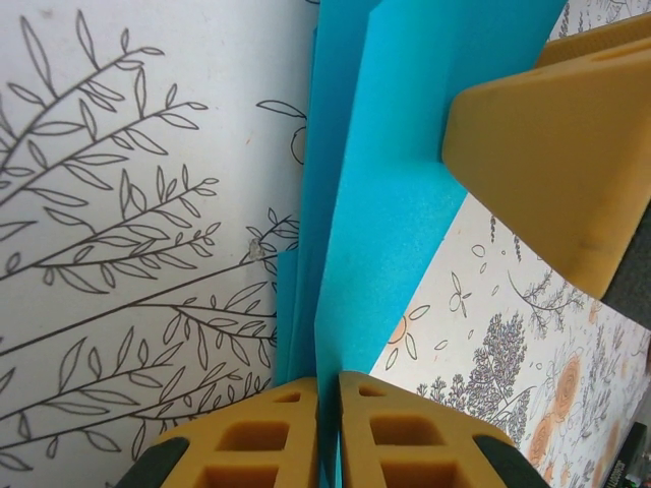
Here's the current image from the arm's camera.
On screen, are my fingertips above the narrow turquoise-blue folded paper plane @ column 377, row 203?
No.
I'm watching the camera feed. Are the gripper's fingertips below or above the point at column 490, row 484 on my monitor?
Above.
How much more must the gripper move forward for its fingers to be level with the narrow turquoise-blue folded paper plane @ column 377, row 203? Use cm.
2 cm.
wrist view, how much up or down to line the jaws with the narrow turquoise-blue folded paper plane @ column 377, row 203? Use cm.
Up: 4 cm.
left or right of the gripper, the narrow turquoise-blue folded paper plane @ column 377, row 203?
Right.
